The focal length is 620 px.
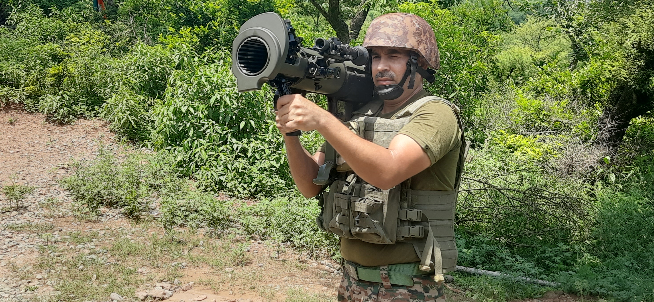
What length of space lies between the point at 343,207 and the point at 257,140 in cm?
571

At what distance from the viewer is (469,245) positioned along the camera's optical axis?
21.1ft

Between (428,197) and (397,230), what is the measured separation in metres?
0.17

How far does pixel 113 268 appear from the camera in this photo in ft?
16.9

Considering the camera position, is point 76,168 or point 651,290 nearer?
point 651,290

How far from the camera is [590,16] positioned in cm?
1121

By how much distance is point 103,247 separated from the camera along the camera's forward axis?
5609 millimetres

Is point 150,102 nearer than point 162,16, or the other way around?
point 150,102

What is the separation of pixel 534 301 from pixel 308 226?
2.24m

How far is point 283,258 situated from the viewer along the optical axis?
589 centimetres

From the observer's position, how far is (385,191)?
2.13 metres

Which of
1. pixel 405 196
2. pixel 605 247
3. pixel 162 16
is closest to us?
pixel 405 196

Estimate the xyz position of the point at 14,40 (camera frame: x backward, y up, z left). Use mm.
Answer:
(-11591, 2051, 5811)

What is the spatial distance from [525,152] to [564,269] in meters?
2.67

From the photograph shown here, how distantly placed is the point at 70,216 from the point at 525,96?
7.00m

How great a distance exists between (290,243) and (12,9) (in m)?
11.7

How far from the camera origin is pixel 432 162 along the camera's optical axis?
2.02 m

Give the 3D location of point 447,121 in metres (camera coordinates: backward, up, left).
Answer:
(-2.08, 0.10, -0.40)

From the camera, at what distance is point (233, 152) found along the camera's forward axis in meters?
7.71

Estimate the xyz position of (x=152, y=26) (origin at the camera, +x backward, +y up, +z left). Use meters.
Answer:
(-13.43, 2.70, 3.78)

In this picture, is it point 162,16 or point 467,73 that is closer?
point 467,73

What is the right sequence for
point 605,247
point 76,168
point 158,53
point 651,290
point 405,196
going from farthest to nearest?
1. point 158,53
2. point 76,168
3. point 605,247
4. point 651,290
5. point 405,196

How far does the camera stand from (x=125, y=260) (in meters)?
5.37
